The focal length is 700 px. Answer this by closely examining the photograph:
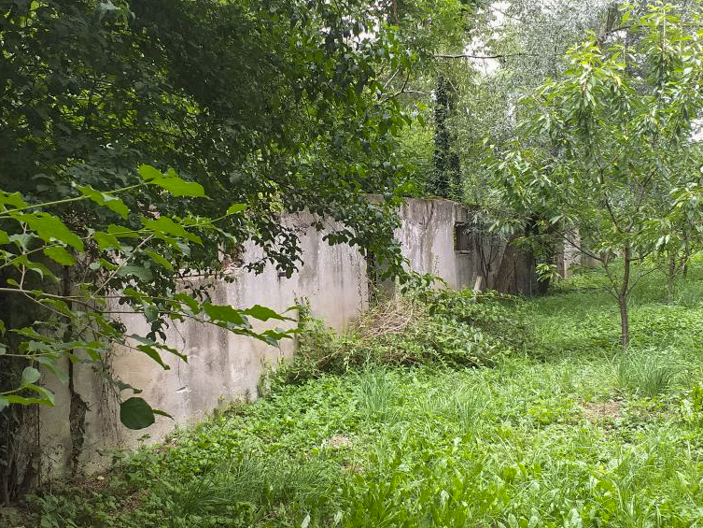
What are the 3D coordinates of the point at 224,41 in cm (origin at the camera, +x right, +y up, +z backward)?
(-68, 119, -368)

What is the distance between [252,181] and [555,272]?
605 cm

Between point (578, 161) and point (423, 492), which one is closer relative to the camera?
point (423, 492)

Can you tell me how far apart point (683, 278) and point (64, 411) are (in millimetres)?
13455

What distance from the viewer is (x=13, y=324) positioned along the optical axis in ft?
11.5

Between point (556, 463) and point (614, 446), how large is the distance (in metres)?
0.53

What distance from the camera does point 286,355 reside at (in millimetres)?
7546

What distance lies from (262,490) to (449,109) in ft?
34.9

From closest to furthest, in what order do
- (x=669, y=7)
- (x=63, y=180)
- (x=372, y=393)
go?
(x=63, y=180) → (x=372, y=393) → (x=669, y=7)

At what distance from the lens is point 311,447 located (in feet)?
16.8

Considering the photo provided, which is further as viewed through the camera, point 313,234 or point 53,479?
point 313,234

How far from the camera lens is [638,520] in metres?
3.55

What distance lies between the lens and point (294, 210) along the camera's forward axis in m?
4.10

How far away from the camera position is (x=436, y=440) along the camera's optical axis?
5.02 m

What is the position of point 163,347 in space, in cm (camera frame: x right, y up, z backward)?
(-33, -15, -123)

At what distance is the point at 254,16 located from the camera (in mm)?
3877

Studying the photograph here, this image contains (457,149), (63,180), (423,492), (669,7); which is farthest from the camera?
(457,149)

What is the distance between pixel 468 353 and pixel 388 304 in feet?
4.34

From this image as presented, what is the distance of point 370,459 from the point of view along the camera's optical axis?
465cm

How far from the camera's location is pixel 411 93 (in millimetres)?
13416

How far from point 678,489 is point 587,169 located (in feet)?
14.8

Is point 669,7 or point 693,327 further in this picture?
point 693,327

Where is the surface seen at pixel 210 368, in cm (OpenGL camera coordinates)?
(-123, -91, -607)
